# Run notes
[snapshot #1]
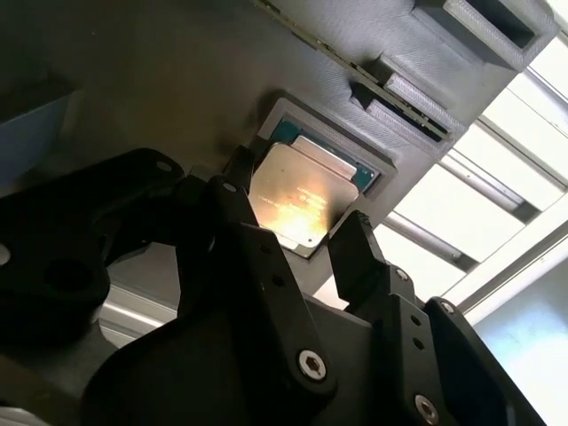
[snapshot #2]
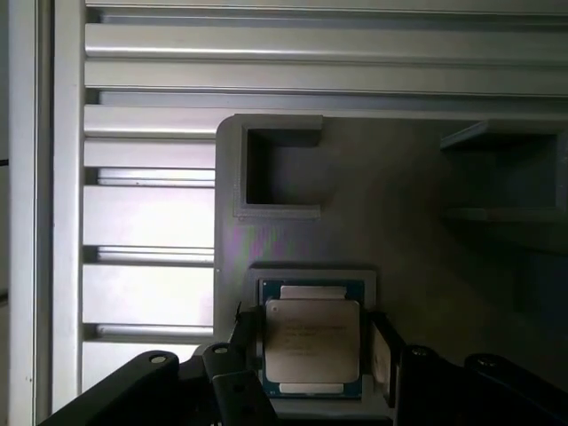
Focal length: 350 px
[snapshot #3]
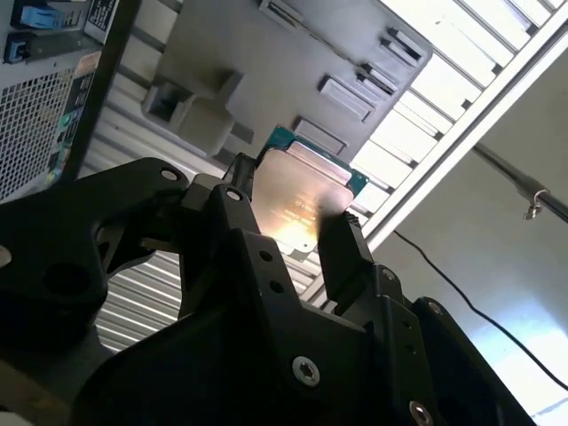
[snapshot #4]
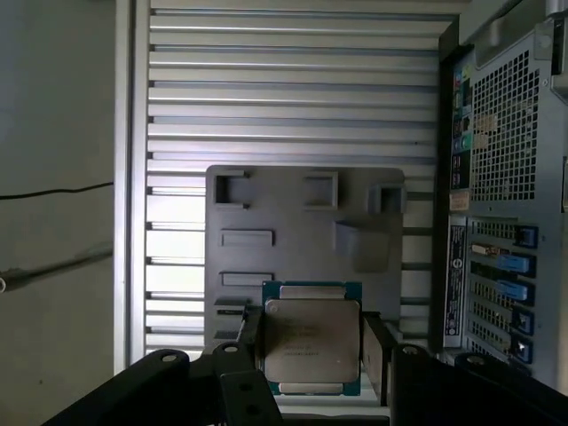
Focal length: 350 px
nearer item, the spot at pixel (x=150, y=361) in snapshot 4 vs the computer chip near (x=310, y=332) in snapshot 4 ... the spot at pixel (x=150, y=361) in snapshot 4
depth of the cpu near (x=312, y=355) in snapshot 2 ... 156mm
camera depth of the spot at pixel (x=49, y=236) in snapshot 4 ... 1232mm
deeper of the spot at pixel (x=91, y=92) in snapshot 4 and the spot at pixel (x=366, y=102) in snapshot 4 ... the spot at pixel (x=91, y=92) in snapshot 4
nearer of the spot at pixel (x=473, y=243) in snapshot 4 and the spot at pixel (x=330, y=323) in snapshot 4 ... the spot at pixel (x=330, y=323) in snapshot 4
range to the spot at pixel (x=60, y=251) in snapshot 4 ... 1232mm
